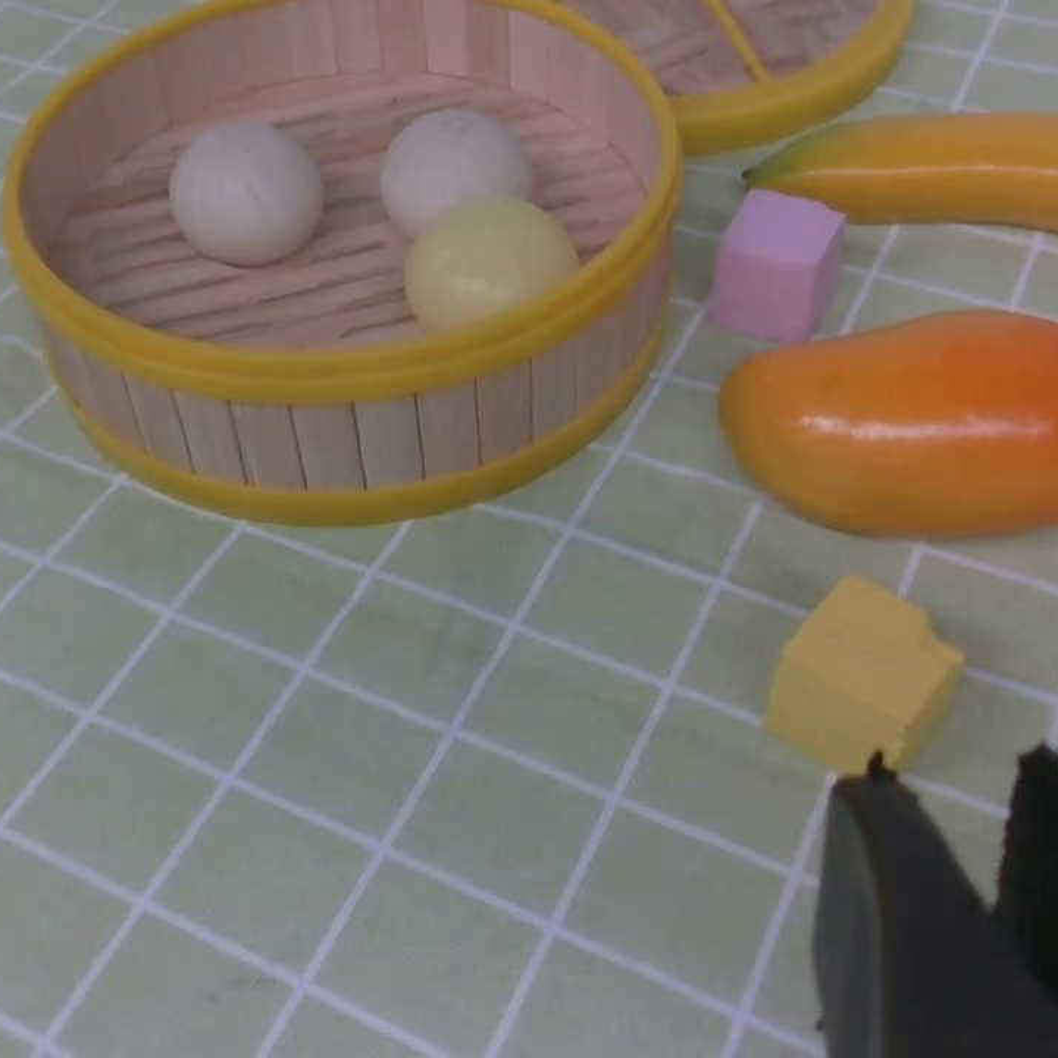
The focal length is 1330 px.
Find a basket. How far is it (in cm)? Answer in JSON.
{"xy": [346, 426], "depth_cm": 38.9}
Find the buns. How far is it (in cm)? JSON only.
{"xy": [247, 190], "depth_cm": 45.0}
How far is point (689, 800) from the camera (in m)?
0.350
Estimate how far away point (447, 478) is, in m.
0.413
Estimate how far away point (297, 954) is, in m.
0.330
